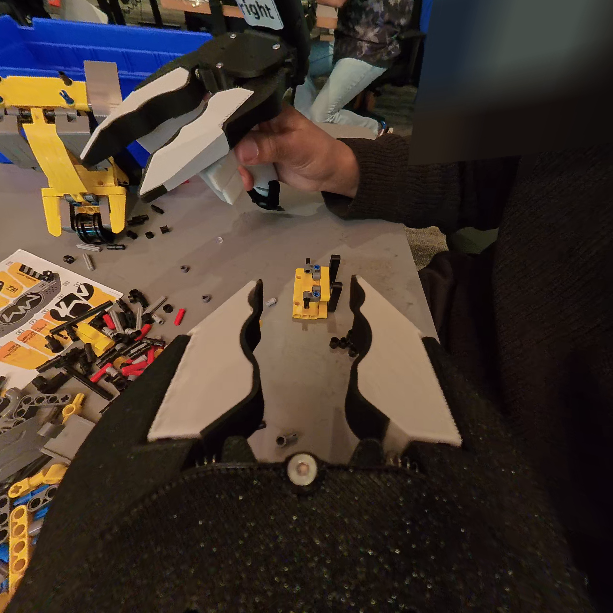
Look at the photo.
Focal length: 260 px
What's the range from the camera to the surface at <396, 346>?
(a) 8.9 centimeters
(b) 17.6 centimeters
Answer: (a) 8.9 centimeters
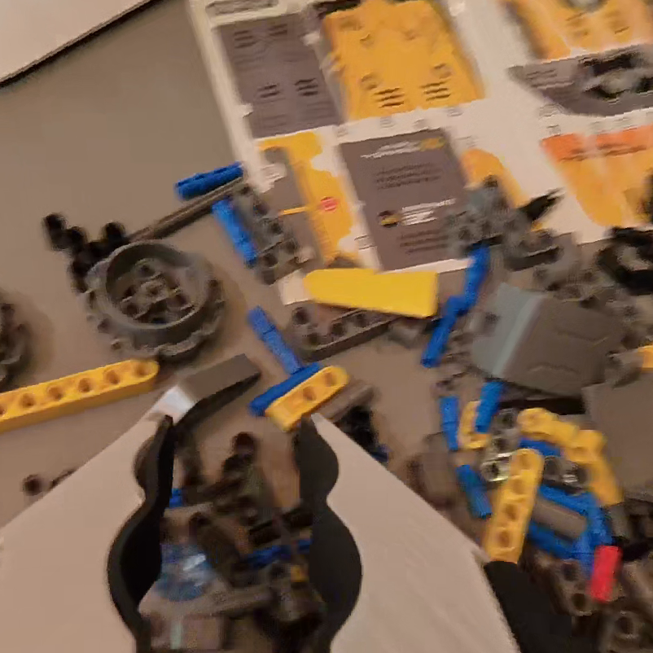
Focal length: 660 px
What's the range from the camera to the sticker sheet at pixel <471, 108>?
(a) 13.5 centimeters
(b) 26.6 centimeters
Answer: (b) 26.6 centimeters
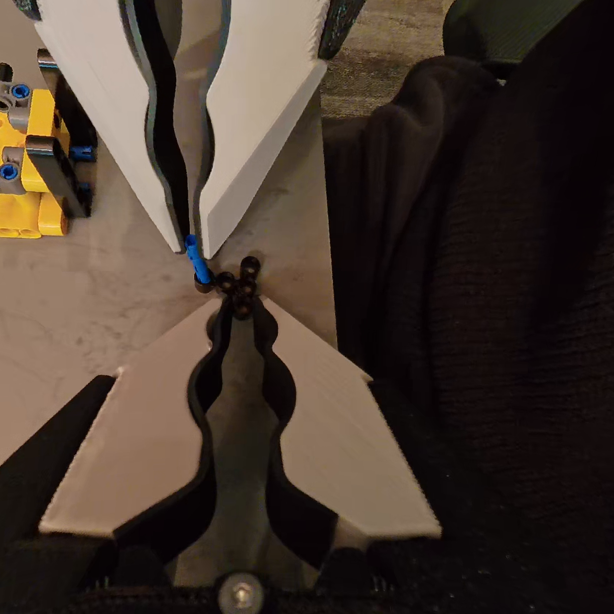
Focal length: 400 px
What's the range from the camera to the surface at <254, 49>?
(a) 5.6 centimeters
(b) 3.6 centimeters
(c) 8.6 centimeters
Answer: (c) 8.6 centimeters
